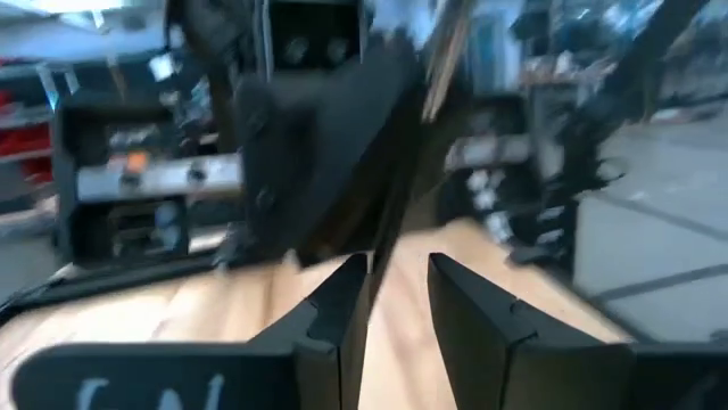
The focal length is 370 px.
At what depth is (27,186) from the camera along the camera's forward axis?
1.739 meters

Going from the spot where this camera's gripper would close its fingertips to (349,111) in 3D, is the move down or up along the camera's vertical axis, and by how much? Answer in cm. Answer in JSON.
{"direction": "up", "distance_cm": 4.2}

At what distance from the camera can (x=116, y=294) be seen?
22.17 inches

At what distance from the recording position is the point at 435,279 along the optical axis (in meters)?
0.094

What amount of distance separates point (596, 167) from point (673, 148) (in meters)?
3.962

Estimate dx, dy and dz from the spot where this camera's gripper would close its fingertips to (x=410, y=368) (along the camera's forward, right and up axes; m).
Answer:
(0.222, 0.029, -0.125)

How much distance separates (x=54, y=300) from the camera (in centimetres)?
56.2

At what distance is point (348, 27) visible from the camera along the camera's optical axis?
0.162 meters

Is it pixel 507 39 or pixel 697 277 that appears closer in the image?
pixel 697 277

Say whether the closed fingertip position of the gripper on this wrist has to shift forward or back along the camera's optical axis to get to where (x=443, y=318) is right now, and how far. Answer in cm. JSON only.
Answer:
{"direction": "back", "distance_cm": 2.0}

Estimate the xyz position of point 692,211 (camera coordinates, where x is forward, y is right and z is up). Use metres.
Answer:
(2.356, 2.101, -0.018)

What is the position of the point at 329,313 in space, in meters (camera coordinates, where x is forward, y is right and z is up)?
(0.069, -0.007, -0.020)

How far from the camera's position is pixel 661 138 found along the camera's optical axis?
380.0 cm

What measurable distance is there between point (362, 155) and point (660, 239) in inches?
103.73

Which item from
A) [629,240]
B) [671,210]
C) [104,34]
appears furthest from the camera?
[104,34]

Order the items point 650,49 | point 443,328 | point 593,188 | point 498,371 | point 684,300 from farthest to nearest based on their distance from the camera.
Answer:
point 684,300
point 593,188
point 650,49
point 443,328
point 498,371

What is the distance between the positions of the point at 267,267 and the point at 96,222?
45.8cm

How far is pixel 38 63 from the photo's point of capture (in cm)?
342.4

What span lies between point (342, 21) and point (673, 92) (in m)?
4.963

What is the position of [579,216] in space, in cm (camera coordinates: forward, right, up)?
(67.0, 38.9, -1.5)

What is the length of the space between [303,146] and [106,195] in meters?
0.076

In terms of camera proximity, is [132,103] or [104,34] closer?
[132,103]

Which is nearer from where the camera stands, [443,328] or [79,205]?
[443,328]

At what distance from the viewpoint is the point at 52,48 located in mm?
3521

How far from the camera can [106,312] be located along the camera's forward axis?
0.514m

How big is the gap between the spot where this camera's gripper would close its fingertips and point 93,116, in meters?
0.121

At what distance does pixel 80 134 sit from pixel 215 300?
1.363ft
